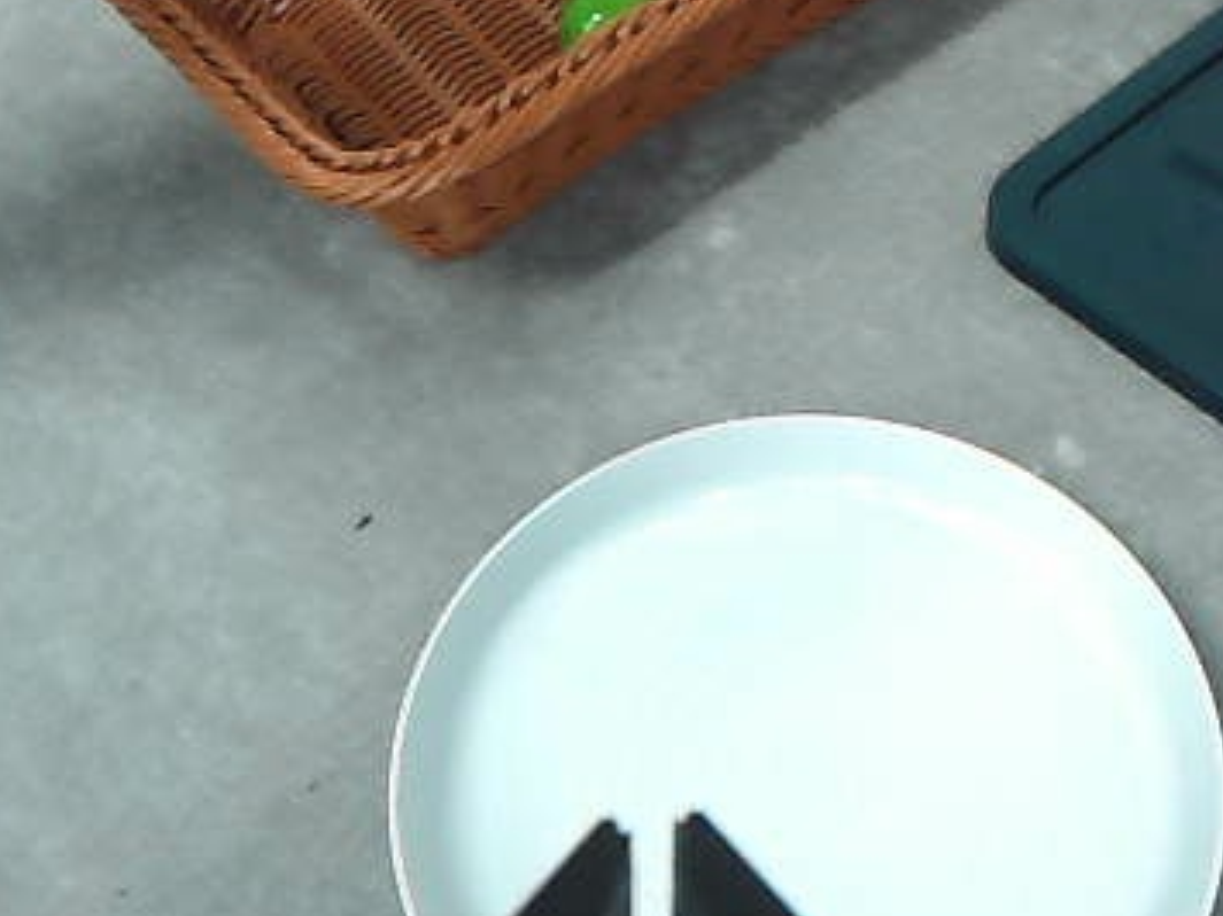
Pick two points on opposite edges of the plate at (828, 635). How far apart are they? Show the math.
Physical size ≈ 18.6 cm
Edge pixels: (390, 831), (1218, 736)
Size in pixels = √((1218 - 390)² + (831 - 736)²) = 833 px
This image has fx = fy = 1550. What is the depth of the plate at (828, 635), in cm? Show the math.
Depth = focal length × physical size / size in pixels = 1550 × 18.6 / 833 = 34.6 cm
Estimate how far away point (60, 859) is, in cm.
38.0
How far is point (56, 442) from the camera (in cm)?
45.4
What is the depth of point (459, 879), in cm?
35.5
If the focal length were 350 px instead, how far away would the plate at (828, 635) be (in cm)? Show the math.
Depth = focal length × physical size / size in pixels = 350 × 18.6 / 833 = 7.8 cm
